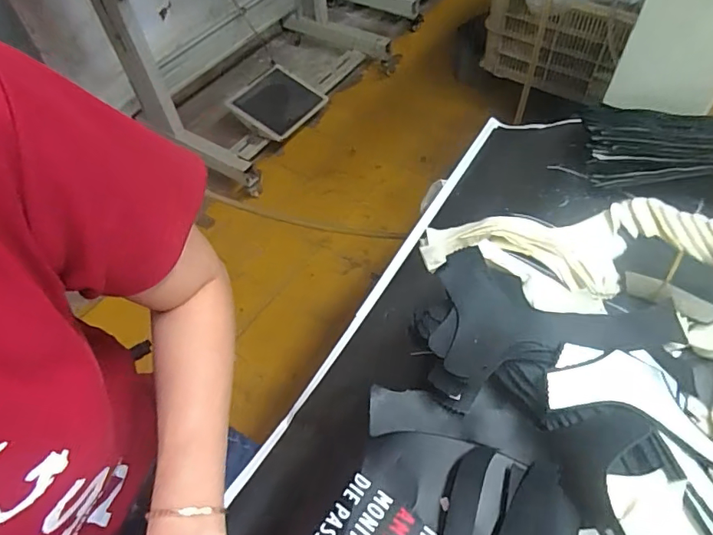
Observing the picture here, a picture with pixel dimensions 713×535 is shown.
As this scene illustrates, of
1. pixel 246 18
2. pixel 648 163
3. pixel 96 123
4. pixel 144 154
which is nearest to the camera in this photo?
pixel 96 123

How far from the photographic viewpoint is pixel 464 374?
33.7 cm

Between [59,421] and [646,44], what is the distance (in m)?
0.565

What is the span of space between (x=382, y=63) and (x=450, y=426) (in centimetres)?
157.4

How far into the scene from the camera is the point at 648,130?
46.1cm

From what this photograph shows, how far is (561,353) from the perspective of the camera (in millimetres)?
346

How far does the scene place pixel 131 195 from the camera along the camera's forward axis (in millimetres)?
265

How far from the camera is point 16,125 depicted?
0.617 feet

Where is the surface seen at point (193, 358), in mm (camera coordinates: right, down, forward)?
(-123, 69, 368)

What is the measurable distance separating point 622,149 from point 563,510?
34.0cm

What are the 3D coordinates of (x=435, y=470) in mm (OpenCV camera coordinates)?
(56, 144, 343)

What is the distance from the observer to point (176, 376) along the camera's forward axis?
0.356m

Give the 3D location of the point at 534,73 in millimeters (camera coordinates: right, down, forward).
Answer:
(513, -558, 1401)

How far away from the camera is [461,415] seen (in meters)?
0.360

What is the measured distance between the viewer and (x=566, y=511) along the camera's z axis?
0.314 meters

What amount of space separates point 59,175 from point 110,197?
3.7 cm

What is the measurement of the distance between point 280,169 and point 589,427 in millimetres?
1390

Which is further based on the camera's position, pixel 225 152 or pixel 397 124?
pixel 397 124

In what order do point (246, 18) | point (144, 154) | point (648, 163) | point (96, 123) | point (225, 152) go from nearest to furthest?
point (96, 123), point (144, 154), point (648, 163), point (225, 152), point (246, 18)

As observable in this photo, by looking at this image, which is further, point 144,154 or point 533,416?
point 533,416

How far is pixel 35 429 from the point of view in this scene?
236 mm

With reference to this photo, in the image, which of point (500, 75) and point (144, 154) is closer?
point (144, 154)

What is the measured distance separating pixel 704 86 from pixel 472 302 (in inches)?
12.80
